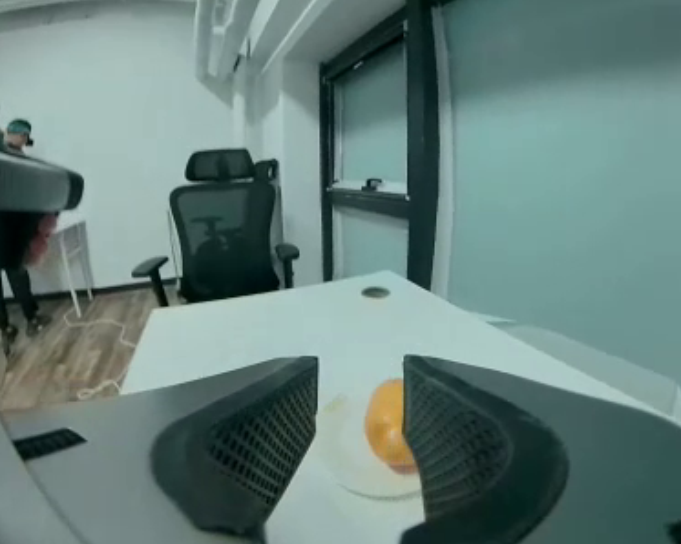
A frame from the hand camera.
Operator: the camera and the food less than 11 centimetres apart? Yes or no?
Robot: No.
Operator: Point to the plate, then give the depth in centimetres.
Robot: [356, 470], 27 centimetres
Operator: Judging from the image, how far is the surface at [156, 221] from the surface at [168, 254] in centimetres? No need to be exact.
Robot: Close to 34 centimetres.
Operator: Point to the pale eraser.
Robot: This image doesn't seem to have a pale eraser in it.
